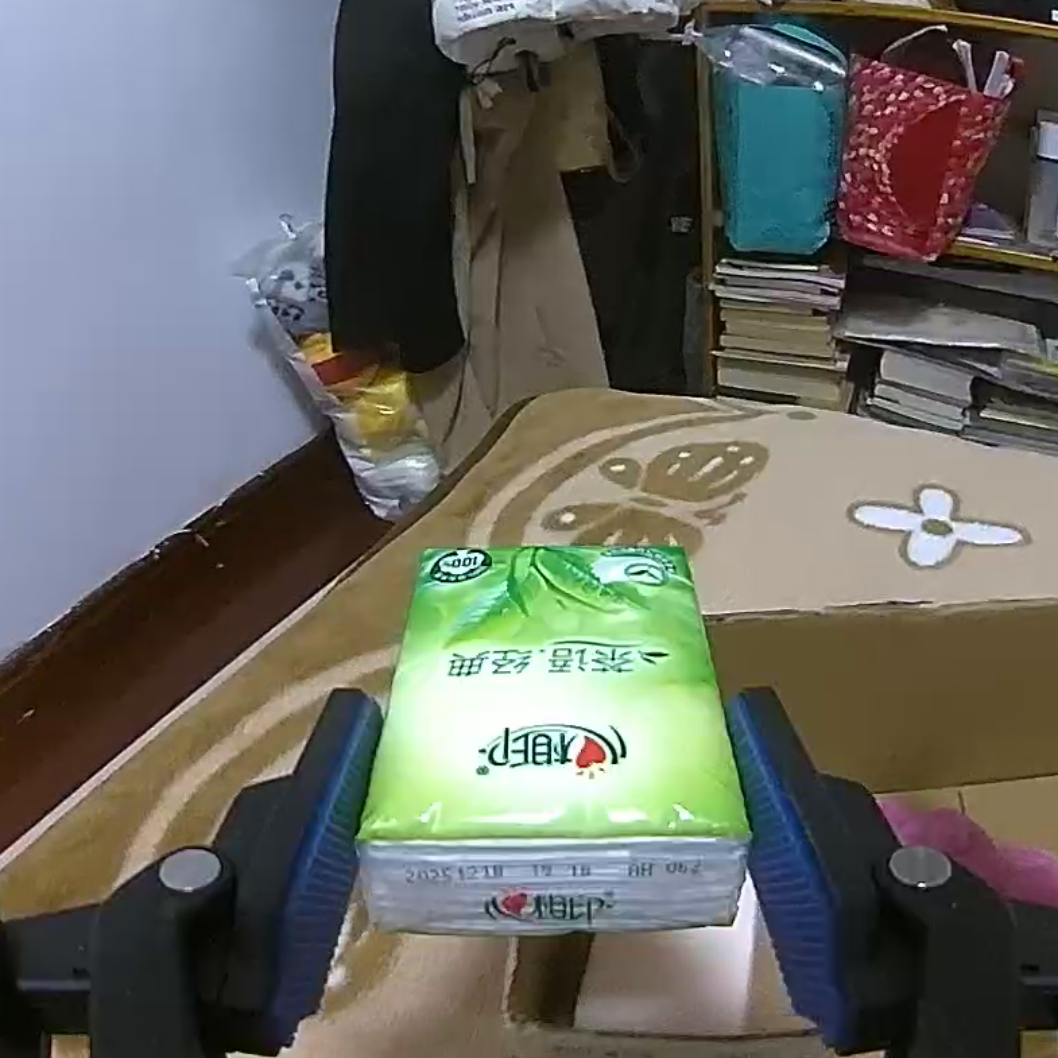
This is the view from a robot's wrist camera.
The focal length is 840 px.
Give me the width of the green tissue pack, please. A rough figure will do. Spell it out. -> Two inches.
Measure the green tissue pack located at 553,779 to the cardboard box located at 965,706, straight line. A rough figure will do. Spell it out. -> Ten inches.
